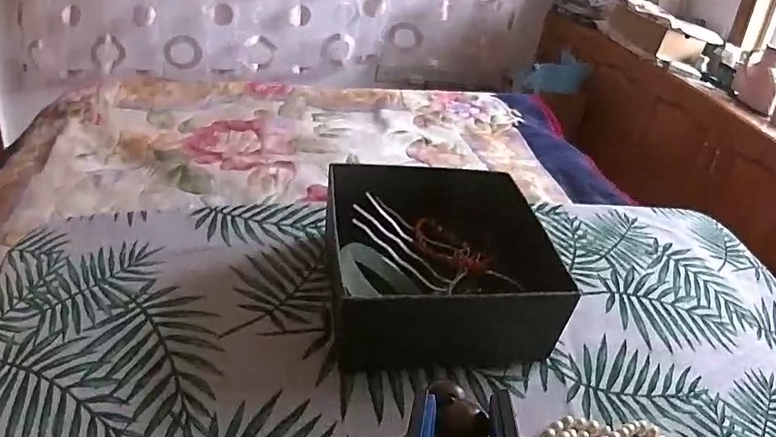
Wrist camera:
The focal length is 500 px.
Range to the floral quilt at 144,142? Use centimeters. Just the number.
89.1
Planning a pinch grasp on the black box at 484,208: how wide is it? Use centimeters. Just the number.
13.3
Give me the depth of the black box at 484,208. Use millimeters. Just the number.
351
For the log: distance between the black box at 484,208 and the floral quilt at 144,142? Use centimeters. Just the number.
93.0
